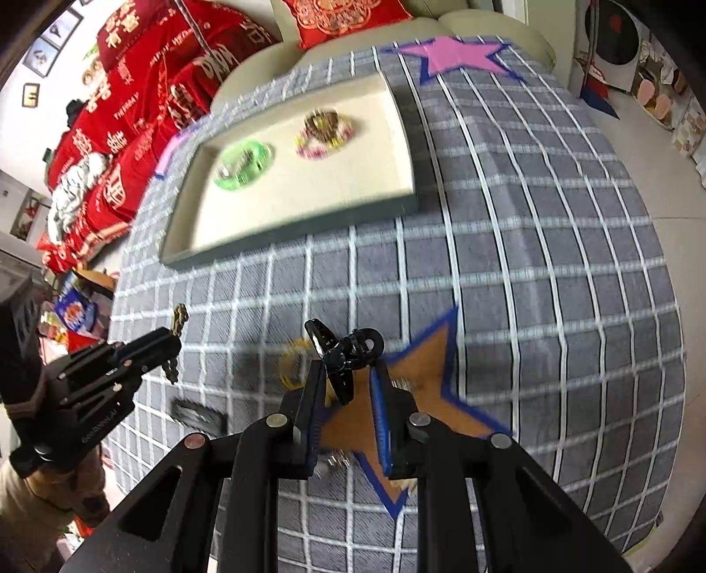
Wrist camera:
Which one is closer to the lens, point (x=385, y=531) or point (x=482, y=111), in this image?

point (x=385, y=531)

What is the range offset of point (x=481, y=164) behind point (x=575, y=348)?

5.8 cm

What is the depth value of point (x=236, y=213)?

27.8 cm

Find the depth of point (x=564, y=320).

14.8 cm

Tell me how far into the scene point (x=467, y=335) sits, measured from the camera.

17.2 cm

In the actual world, point (x=467, y=335) is how far from point (x=236, y=213)?

26.2 cm

